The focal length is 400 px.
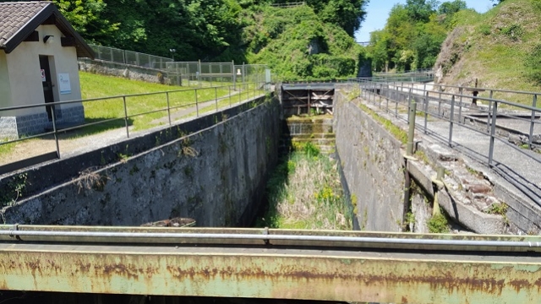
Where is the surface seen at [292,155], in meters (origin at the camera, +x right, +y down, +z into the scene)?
(1.28, 0.23, 23.77)

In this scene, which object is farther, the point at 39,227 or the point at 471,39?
the point at 471,39

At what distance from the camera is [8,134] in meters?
9.15

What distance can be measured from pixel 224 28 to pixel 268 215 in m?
36.2

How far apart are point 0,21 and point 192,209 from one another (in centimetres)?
639

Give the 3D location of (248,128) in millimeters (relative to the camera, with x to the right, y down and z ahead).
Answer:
(-875, -908, 15578)

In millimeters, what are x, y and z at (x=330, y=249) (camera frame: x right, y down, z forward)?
(419, 686, 2805)

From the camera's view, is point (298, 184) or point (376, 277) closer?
point (376, 277)

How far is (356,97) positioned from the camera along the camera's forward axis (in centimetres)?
2061

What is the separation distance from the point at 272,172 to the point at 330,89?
11.2m

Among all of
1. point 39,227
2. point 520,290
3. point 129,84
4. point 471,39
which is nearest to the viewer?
point 520,290

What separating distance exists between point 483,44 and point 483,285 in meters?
37.0

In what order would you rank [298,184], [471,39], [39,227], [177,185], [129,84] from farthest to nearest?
1. [471,39]
2. [129,84]
3. [298,184]
4. [177,185]
5. [39,227]

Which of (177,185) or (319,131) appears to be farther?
(319,131)

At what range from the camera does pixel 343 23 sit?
56156 millimetres

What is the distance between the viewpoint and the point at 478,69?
31.7 m

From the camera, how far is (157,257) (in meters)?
2.83

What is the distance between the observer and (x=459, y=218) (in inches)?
190

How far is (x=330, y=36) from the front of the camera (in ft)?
174

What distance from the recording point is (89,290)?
2938mm

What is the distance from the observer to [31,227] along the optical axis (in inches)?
122

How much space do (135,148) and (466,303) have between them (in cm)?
623

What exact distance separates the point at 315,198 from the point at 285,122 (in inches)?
455
